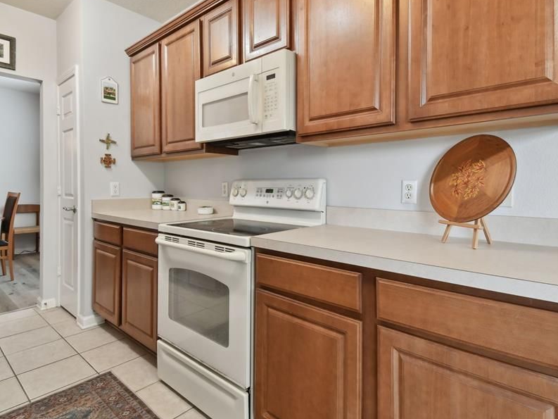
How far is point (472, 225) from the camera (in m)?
1.168
